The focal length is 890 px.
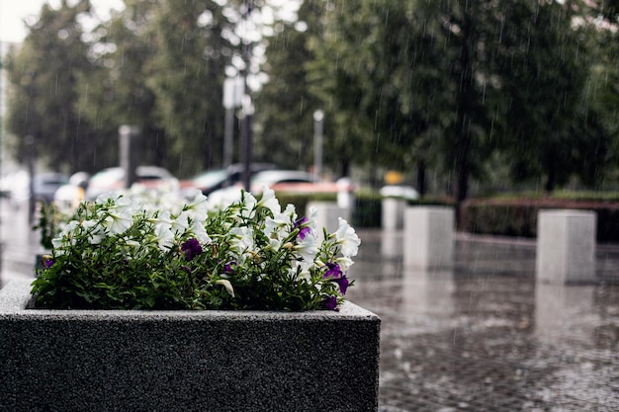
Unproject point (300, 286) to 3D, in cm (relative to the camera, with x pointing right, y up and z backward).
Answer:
(-4, -31, -341)

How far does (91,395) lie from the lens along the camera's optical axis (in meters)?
3.08

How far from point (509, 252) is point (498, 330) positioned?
477 inches

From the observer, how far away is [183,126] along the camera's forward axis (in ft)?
159

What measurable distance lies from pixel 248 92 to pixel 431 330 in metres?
10.7

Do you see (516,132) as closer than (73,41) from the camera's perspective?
Yes

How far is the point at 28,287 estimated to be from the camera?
408 centimetres

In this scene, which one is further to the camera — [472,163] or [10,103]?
[10,103]

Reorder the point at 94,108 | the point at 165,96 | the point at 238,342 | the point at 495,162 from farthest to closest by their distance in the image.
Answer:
the point at 94,108, the point at 165,96, the point at 495,162, the point at 238,342

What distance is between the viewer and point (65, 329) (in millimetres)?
3062

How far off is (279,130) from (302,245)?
47912mm

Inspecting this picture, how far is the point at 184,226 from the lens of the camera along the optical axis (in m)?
3.67

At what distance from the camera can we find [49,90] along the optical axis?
2459 inches

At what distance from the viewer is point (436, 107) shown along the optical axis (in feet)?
92.3

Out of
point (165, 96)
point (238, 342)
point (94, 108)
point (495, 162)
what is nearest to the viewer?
point (238, 342)

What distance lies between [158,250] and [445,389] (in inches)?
124

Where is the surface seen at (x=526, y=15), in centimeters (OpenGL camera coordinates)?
(696, 612, -2842)

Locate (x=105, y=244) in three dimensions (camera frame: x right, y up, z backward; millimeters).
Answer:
(-805, -152, -3492)

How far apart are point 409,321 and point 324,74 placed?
23109 millimetres

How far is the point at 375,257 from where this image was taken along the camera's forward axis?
61.3 feet

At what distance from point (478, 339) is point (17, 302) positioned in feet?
18.1

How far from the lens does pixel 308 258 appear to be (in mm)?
3480

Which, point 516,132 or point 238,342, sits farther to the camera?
point 516,132
